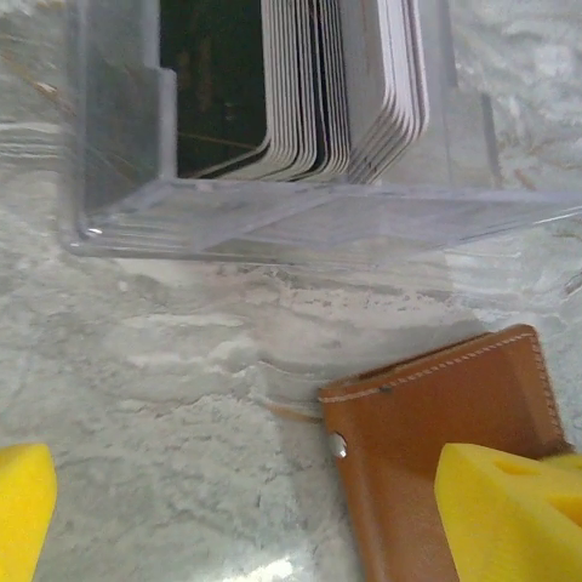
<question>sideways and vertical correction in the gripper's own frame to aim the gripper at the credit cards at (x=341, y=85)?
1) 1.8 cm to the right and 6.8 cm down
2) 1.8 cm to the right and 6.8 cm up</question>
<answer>2) 1.8 cm to the right and 6.8 cm up</answer>
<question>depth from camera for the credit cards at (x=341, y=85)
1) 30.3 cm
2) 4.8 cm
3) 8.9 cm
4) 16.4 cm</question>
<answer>3) 8.9 cm</answer>
